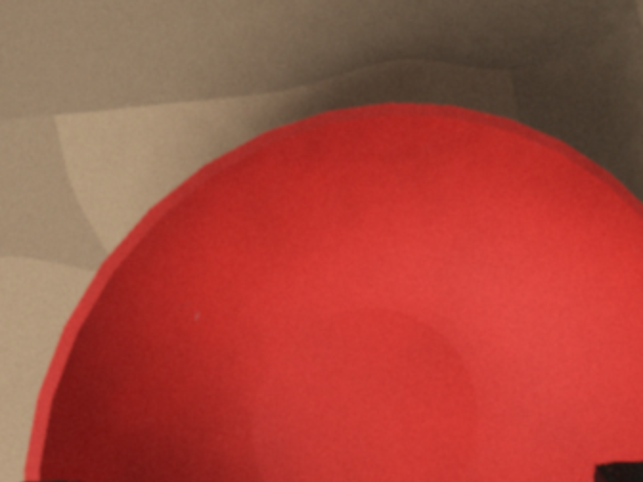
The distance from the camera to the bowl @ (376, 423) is 8.8 in.
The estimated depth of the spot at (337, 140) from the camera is 7.0 in.
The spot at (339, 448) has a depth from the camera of 8.7 in.
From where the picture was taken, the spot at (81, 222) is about 8.3 in away.
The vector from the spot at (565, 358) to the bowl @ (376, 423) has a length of 2.5 in.
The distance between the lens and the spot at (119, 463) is 7.3 in.
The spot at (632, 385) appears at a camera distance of 8.3 in.
